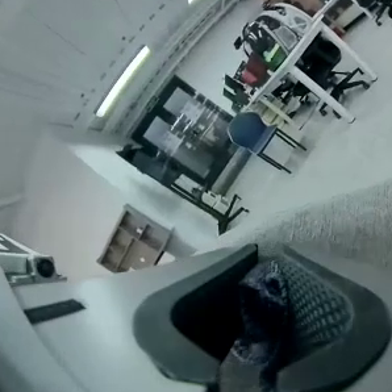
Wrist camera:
Estimate the extra distance from the camera to point (101, 136) compared with point (307, 122).
Options: 1.05 m | 1.59 m | 2.38 m | 3.59 m
Answer: 1.59 m
Estimate the extra distance from the camera to point (215, 95) compared with point (349, 8).
Options: 2.36 m | 0.62 m | 4.60 m | 1.21 m
Answer: 2.36 m
What's the camera depth reading for point (117, 201)?
Options: 25.45 m | 2.56 m | 11.83 m | 5.50 m
Answer: 2.56 m
Quick one: depth of point (163, 216)?
Options: 1.24 m | 2.69 m
Answer: 2.69 m
Give the depth of point (99, 271) relative to the camera.
Options: 5.42 m | 2.75 m
Answer: 2.75 m
